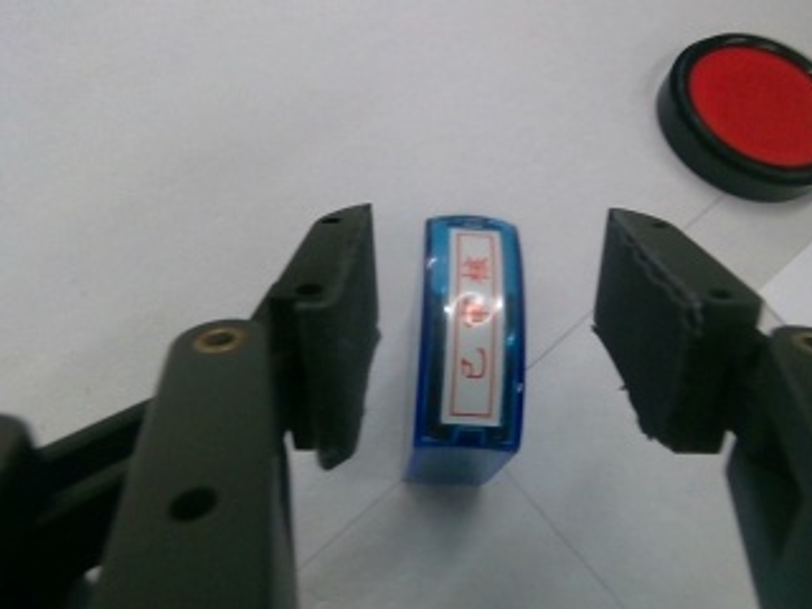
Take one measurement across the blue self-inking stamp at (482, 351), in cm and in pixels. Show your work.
Real size ≈ 1.8 cm
Endpoints: (422, 347), (523, 355)
Size in the image = √((523 - 422)² + (355 - 347)²) = 101 px
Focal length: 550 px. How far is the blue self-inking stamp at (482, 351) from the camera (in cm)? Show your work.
Distance from the camera = focal length · real size / size in the image = 550 · 1.8 / 101 = 9.8 cm
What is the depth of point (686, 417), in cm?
8.5
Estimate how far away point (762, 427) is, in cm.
7.5
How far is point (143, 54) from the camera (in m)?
0.18
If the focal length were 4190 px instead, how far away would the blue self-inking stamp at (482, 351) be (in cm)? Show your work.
Distance from the camera = focal length · real size / size in the image = 4190 · 1.8 / 101 = 74.7 cm
